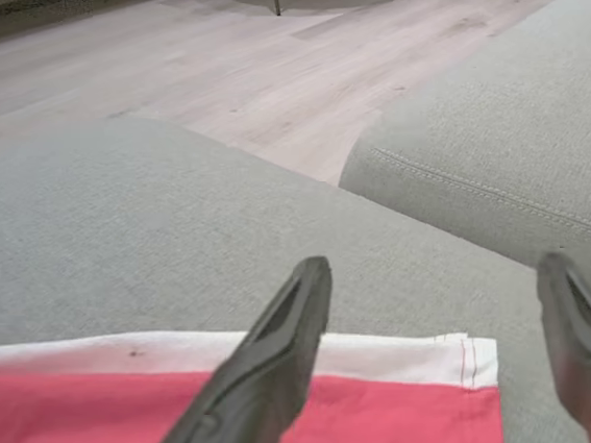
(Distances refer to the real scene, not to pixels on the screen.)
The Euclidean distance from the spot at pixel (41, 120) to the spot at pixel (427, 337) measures 145.2 cm.
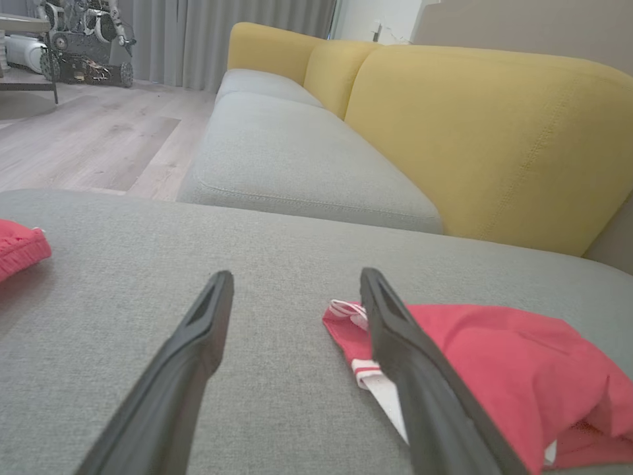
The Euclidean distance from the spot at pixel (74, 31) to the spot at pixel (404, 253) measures 344.1 cm.
